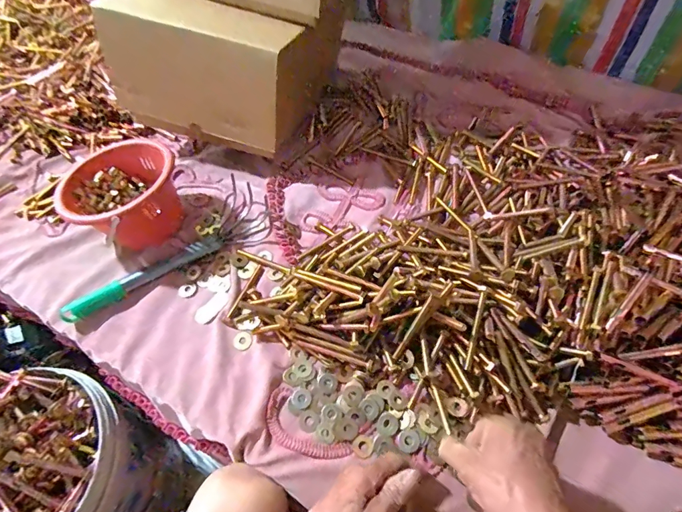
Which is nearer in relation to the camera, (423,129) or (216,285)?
(216,285)

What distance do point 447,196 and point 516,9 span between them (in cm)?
56.1

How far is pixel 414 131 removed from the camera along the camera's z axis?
0.79 metres

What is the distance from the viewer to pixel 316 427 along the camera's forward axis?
0.48 m

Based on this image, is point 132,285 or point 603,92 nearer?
point 132,285

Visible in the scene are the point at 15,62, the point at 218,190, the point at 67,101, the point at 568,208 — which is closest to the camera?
the point at 568,208

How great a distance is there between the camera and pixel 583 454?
18.33 inches

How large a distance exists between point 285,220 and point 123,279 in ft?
0.86

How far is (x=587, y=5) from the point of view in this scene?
83.7cm

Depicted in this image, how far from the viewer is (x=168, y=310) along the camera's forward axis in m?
0.59

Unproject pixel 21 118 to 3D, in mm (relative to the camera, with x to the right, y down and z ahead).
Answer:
(-661, -285, 809)

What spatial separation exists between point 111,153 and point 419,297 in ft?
1.80

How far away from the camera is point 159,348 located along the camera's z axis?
0.55 metres

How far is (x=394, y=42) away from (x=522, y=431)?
939 mm

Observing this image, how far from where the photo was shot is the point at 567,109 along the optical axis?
81.4 centimetres

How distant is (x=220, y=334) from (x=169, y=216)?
0.858ft

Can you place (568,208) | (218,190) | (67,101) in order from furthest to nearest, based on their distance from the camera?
(67,101)
(218,190)
(568,208)

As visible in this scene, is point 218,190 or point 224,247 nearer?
point 224,247

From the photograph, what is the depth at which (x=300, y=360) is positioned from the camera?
0.53m

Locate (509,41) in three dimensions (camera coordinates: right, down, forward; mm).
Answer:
(406, -516, 944)

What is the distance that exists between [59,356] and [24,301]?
366mm

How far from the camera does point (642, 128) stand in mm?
764

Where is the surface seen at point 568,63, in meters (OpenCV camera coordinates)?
(0.522, -0.442, 0.898)
